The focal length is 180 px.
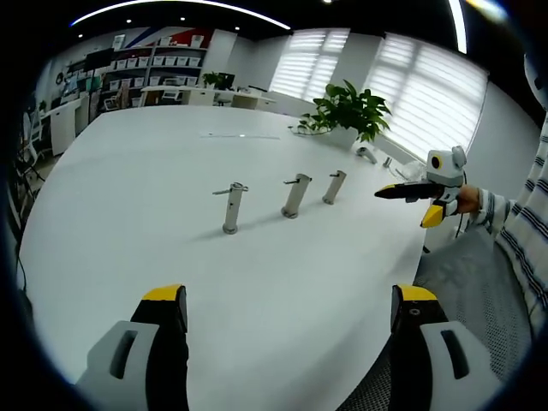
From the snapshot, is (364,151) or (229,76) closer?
(364,151)

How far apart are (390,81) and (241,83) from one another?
412.9 cm

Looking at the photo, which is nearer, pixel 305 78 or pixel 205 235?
pixel 205 235

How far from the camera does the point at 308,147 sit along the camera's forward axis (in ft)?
2.112

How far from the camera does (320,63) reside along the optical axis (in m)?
2.501

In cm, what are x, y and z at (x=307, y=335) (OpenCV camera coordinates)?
(2.0, 11.8, 13.7)

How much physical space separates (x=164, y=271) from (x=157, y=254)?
0.075 feet

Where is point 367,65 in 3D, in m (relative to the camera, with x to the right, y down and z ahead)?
(1.247, -2.183, 1.892)

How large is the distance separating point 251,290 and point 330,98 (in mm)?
1001

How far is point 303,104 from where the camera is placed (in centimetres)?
298.6

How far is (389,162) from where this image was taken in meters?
0.960

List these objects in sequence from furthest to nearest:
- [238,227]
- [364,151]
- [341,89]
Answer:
[364,151] > [341,89] > [238,227]

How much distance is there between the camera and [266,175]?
0.360 meters

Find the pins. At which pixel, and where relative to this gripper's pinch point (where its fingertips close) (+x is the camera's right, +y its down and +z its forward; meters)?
(232, 208), offset (-0.061, -0.058, 0.074)

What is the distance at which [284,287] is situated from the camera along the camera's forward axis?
0.574 feet

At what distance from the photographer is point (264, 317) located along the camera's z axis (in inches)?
5.57

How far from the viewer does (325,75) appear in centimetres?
251.5

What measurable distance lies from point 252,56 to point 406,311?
5.833 m
